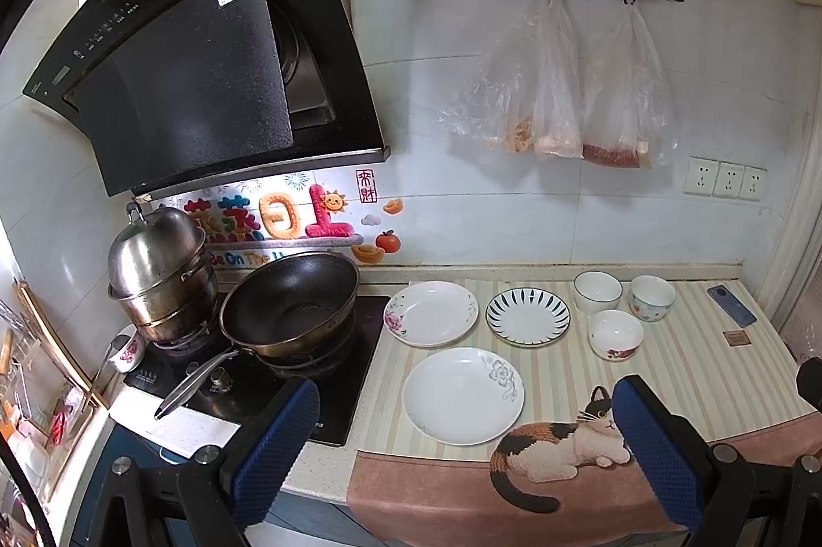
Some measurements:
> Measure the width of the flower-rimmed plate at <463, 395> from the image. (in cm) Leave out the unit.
22.0
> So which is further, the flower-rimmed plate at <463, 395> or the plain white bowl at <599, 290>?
plain white bowl
